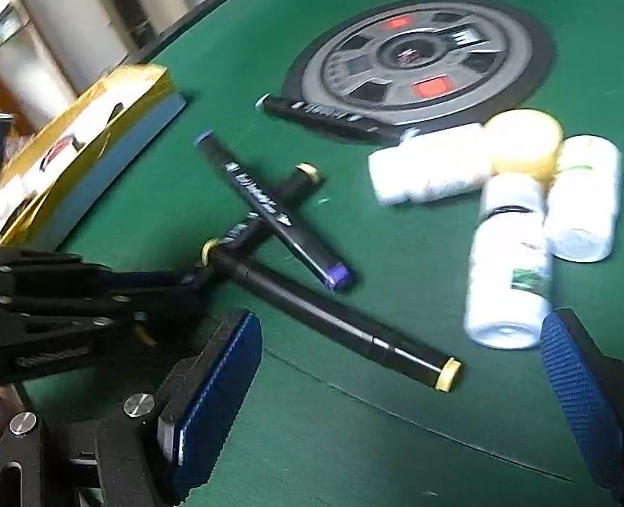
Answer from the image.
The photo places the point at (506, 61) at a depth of 282mm.
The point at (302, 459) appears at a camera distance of 181mm.
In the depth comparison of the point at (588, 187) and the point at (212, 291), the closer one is the point at (588, 187).
